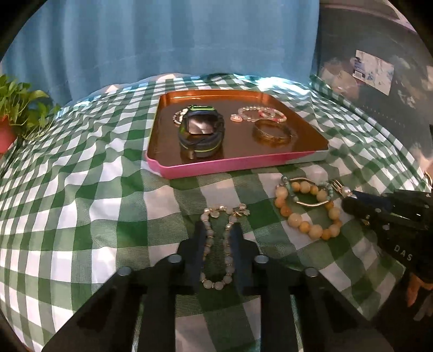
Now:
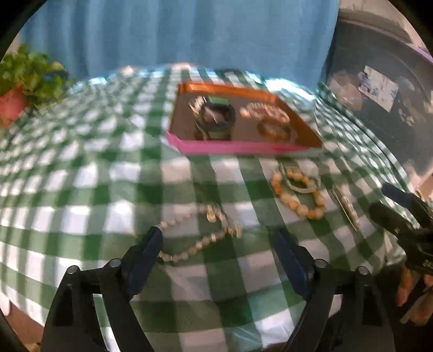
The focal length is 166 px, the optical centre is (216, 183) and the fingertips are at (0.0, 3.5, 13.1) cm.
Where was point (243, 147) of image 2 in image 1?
[237, 162]
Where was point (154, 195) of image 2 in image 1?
[137, 234]
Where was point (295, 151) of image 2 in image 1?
[298, 156]
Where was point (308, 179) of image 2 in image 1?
[317, 189]
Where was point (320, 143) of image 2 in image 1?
[325, 141]
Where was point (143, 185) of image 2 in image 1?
[124, 224]
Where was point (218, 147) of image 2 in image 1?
[208, 166]
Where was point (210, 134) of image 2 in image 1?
[198, 151]
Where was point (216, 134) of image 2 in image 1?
[203, 150]
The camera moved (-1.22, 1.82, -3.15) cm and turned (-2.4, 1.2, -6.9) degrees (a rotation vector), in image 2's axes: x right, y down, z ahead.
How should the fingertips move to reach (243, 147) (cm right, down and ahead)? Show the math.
Same point in image 1: (237, 162)
Lens distortion: too large to triangulate
Depth by eye ≈ 20.2 cm
Right of the camera = (x − centre x) × depth / focal length = (243 − 216) × 20.2 / 166 = 3.3 cm
Down from the camera = (y − centre y) × depth / focal length = (147 − 183) × 20.2 / 166 = -4.4 cm
From the fingertips = (right, down, depth) − fingertips = (3.3, -4.4, 20.2) − (0.0, 3.5, 13.1) = (3.3, -7.9, 7.1) cm
Between the fingers? no
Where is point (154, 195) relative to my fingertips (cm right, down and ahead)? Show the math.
Same point in image 1: (137, 234)
Lens distortion: too large to triangulate
Depth by eye ≈ 15.2 cm
Right of the camera ≈ -6.0 cm
Down from the camera ≈ 1.2 cm
From the fingertips = (right, down, depth) − fingertips = (-6.0, 1.2, 15.2) − (0.0, 3.5, 13.1) = (-6.0, -2.3, 2.1) cm
Between the fingers? no
